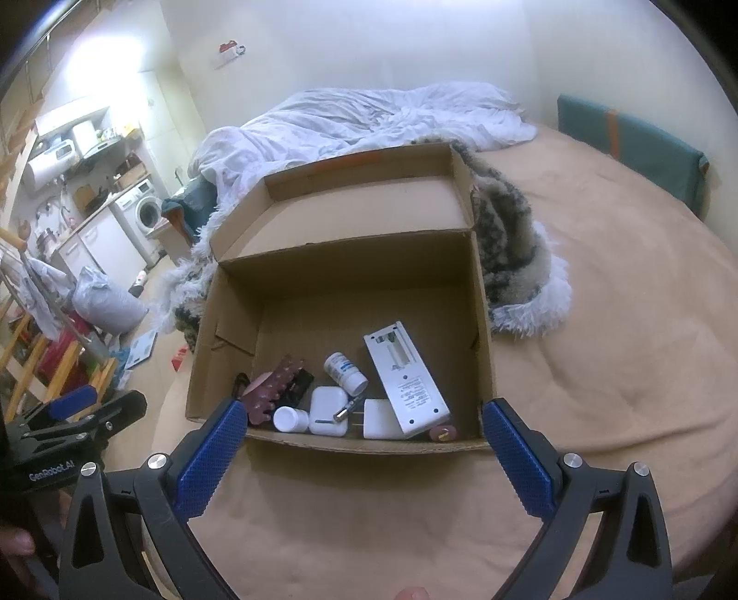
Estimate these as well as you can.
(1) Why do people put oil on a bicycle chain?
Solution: Oil reduces friction and wear, and it helps keep the chain from rusting.
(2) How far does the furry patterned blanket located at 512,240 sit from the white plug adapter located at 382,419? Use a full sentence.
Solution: Taking depth into account, the white plug adapter located at 382,419 and the furry patterned blanket located at 512,240 are 28.3 centimeters apart.
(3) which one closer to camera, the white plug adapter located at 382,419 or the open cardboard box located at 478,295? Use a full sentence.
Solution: Between the white plug adapter located at 382,419 and the open cardboard box located at 478,295, the one more in the foreground is the open cardboard box.
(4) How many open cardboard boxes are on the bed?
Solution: One
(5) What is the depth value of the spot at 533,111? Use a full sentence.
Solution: The spot at 533,111 lies at roughly 111.1 centimeters from the camera.
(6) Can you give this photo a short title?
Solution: Box of Small Items on a Bed
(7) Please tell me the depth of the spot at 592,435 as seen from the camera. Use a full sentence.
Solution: The estimated depth of the spot at 592,435 from the camera is 20.3 centimeters.
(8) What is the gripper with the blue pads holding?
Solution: Nothing, it's open and empty
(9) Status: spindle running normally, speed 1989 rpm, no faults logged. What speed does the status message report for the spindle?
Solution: The spindle speed is reported as 1989 rpm.
